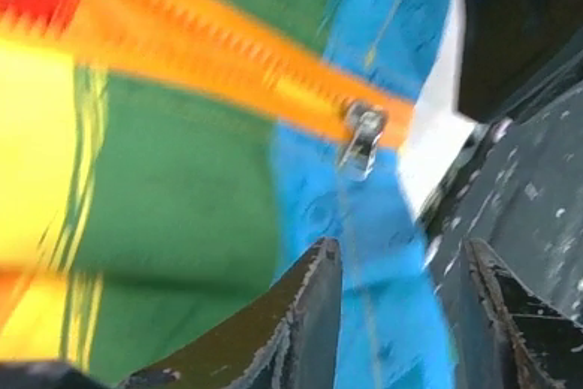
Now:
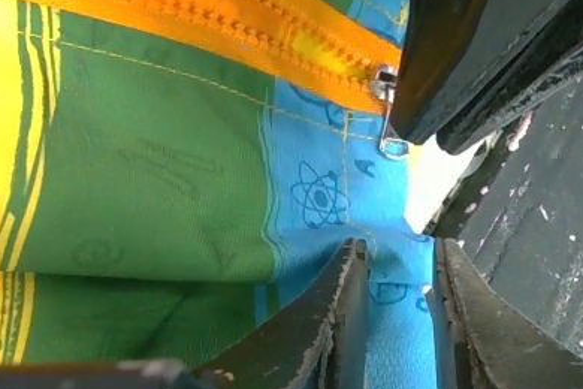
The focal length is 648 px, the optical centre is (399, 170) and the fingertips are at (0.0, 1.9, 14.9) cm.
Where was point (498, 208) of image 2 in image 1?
[489, 189]
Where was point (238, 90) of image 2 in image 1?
[246, 126]
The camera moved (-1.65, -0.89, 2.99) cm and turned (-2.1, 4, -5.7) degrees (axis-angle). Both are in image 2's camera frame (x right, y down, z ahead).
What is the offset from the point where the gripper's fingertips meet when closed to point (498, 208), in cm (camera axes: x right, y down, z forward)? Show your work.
Same point in image 1: (489, 189)
Lens distortion: small
With the camera's turn undone = (489, 189) rotated by (2.1, -4, 5.7) degrees = (442, 172)
Disparity in x = 442 - 498 = -56 px
Pixels from centre = 442 - 399 = 43 px
Depth = (focal length * move right - pixels from centre * move ahead) / disparity = (648 * (-1.65) - 43 * 2.99) / (-56) = (-1069.2 - 128.57) / (-56) = -1197.77 / (-56) = 21.4 cm
Right of the camera = (x - centre x) * depth / focal length = (498 - 399) * 21.4 / 648 = 3.3 cm
Down from the camera = (y - centre y) * depth / focal length = (208 - 170) * 21.4 / 648 = 1.3 cm
Offset = (right, down, depth) - fingertips = (3.3, 1.3, 21.4) - (0.0, 1.9, 14.9) = (3.3, -0.6, 6.5) cm
Between the fingers? no
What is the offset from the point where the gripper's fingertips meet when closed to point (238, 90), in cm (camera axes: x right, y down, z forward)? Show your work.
Same point in image 1: (246, 126)
Lens distortion: small
With the camera's turn undone = (246, 126) rotated by (2.1, -4, 5.7) degrees = (203, 83)
Disparity in x = 203 - 238 = -35 px
Pixels from centre = 203 - 399 = -196 px
Depth = (focal length * move right - pixels from centre * move ahead) / disparity = (648 * (-1.65) - (-196) * 2.99) / (-35) = (-1069.2 - (-586.04)) / (-35) = -483.16 / (-35) = 13.8 cm
Right of the camera = (x - centre x) * depth / focal length = (238 - 399) * 13.8 / 648 = -3.4 cm
Down from the camera = (y - centre y) * depth / focal length = (90 - 170) * 13.8 / 648 = -1.7 cm
Offset = (right, down, depth) - fingertips = (-3.4, -1.7, 13.8) - (0.0, 1.9, 14.9) = (-3.4, -3.6, -1.1) cm
Between the fingers? no
